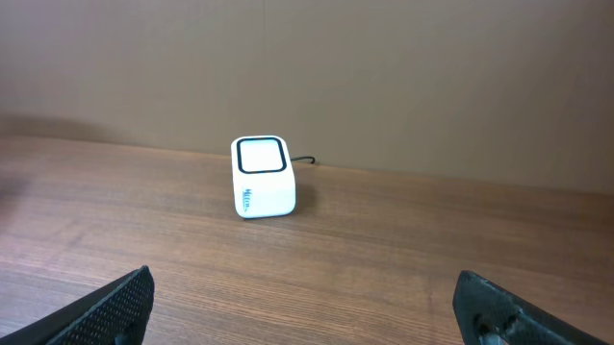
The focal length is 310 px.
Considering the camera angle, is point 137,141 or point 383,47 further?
point 137,141

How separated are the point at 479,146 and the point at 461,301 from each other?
1.871 feet

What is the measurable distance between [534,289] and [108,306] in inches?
16.87

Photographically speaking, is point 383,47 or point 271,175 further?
point 383,47

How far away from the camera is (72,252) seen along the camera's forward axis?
15.25 inches

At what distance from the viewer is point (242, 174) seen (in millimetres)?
461

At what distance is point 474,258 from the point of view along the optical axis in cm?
39.8

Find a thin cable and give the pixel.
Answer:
[303, 160]

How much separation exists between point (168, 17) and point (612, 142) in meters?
0.829

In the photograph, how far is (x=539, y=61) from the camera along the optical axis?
506mm

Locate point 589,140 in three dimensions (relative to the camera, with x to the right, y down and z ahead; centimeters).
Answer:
(49.1, -5.5, 54.2)

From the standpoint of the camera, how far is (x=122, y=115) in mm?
703

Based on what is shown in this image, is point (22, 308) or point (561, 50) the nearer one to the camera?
point (22, 308)

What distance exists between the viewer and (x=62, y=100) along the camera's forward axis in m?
0.717

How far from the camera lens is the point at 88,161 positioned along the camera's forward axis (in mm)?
639

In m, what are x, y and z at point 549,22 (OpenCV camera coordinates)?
(0.375, -0.233, 0.482)

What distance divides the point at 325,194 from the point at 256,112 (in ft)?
0.759

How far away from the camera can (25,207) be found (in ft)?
1.569
